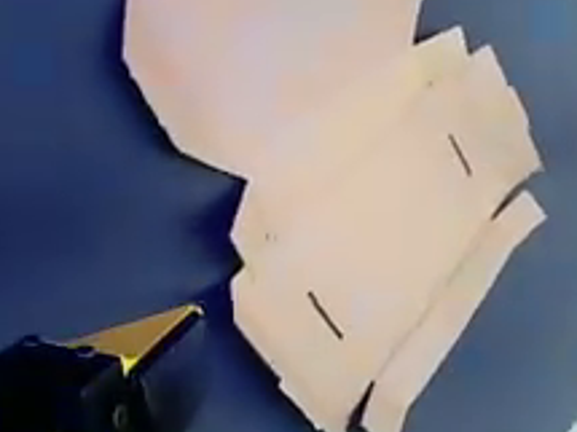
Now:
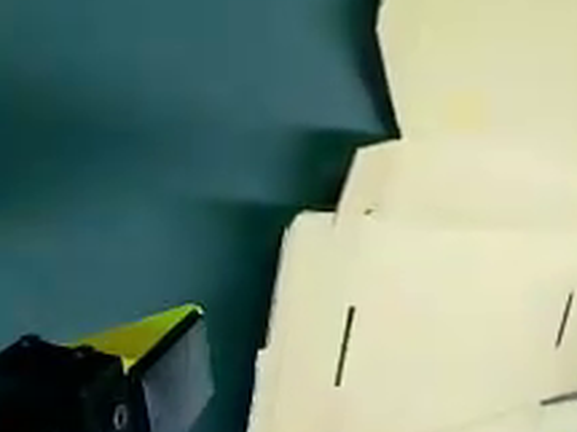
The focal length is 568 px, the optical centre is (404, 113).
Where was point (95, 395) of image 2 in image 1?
on the gripper
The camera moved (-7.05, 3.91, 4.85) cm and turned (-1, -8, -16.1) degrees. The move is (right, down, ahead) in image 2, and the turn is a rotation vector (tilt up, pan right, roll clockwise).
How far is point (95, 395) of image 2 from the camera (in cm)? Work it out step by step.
Match in image 1: it moves with the camera, so can't triangulate
Estimated depth ≈ 6.3 cm
